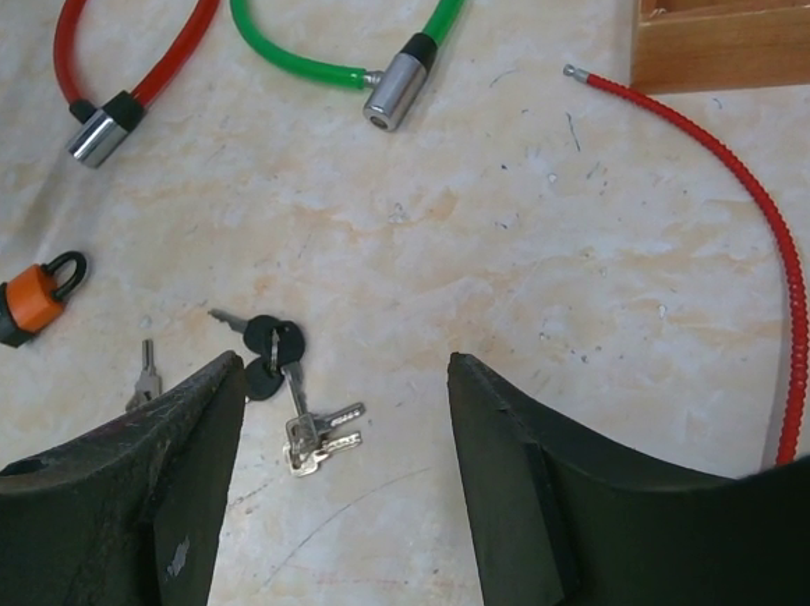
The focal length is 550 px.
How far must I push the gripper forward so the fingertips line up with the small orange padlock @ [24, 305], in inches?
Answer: 5.5 inches
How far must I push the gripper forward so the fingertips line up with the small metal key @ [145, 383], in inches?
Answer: 3.3 inches
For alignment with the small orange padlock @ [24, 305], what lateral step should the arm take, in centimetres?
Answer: Left 21.8 centimetres
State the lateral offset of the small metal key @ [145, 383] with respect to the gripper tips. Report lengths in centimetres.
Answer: Left 12.5 centimetres
